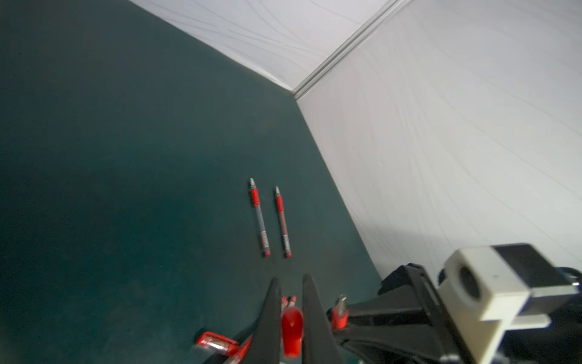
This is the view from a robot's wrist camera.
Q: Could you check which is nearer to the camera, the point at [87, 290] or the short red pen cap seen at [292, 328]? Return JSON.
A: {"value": "short red pen cap seen at [292, 328]"}
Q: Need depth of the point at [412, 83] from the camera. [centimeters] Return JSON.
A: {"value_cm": 63.7}
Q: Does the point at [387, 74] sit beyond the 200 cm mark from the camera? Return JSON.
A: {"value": false}
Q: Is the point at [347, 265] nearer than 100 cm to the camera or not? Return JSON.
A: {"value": true}
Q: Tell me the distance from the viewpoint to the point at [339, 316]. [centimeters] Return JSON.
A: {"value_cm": 16.1}
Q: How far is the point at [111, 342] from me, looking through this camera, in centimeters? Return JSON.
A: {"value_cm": 17.2}
